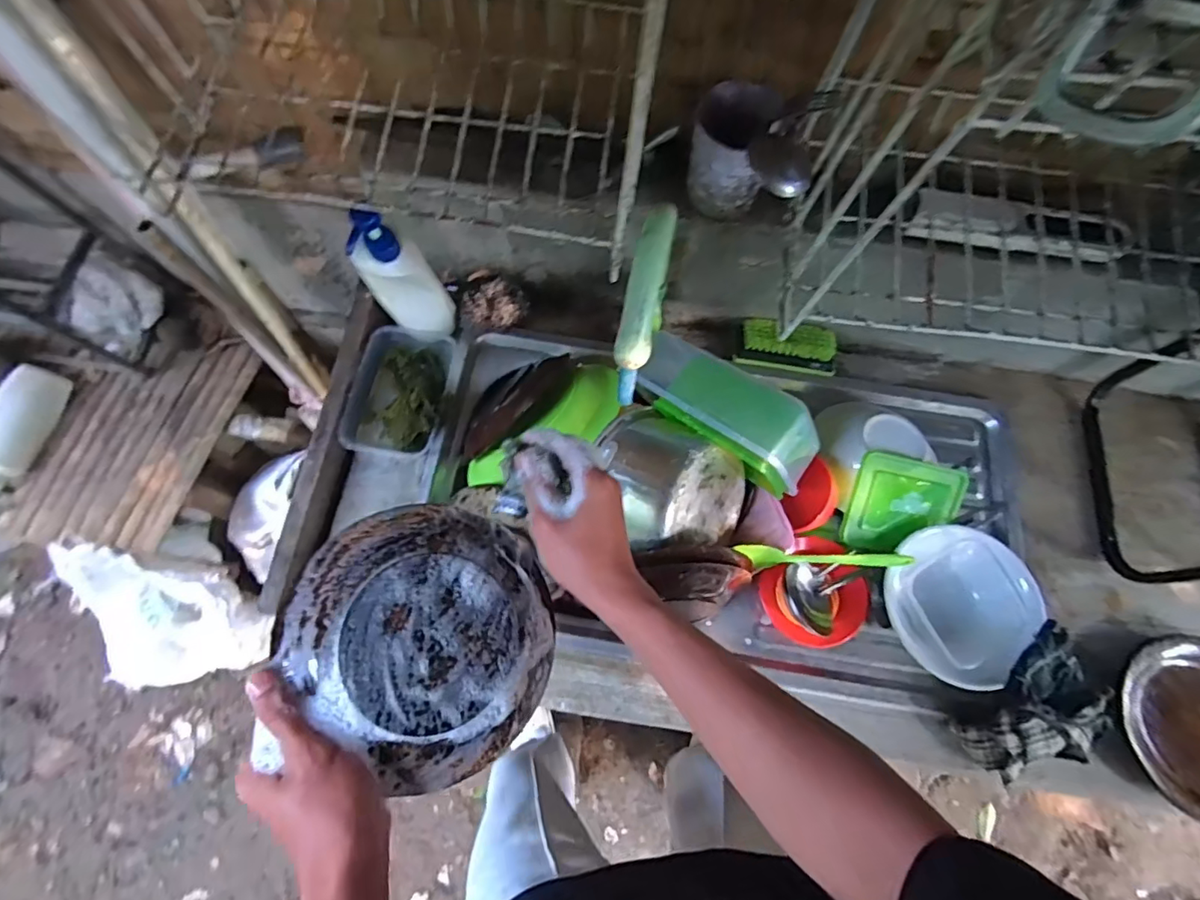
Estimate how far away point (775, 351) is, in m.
0.706
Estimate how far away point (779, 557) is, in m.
0.604
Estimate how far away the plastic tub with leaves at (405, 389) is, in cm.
71.1
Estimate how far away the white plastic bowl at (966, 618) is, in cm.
63.0
